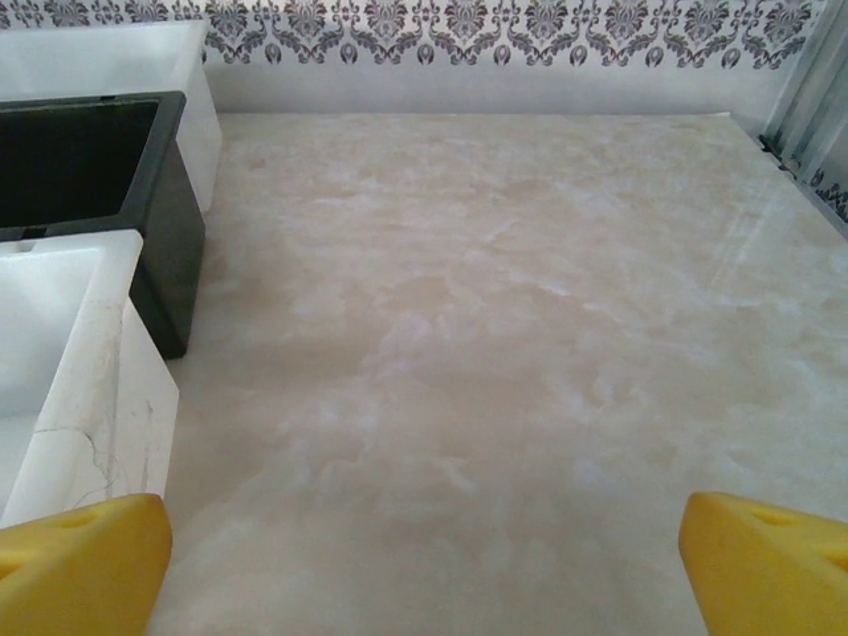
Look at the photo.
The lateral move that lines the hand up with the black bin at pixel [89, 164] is 0.171m to the left.
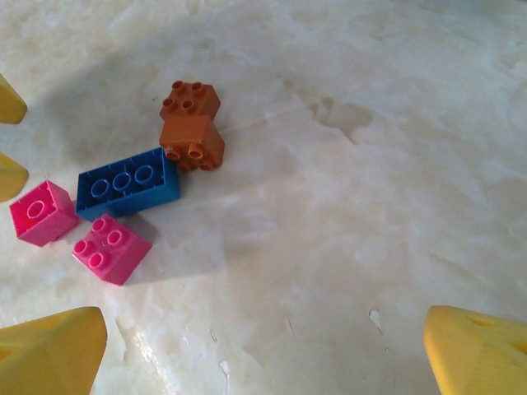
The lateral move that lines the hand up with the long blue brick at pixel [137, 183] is 0.083m to the left.
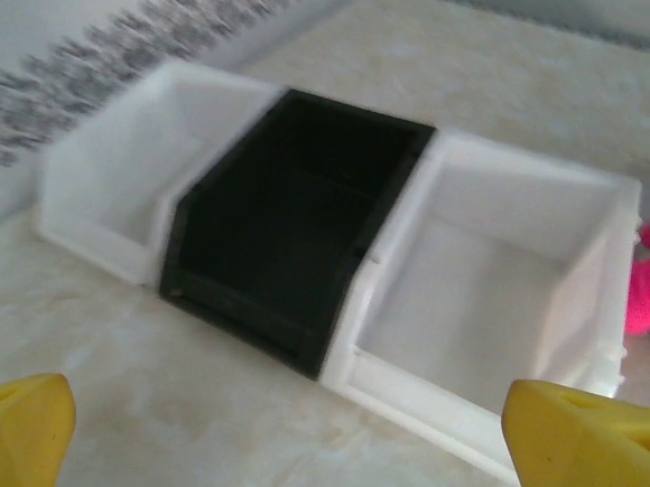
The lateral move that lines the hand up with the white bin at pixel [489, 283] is 0.143m to the right.
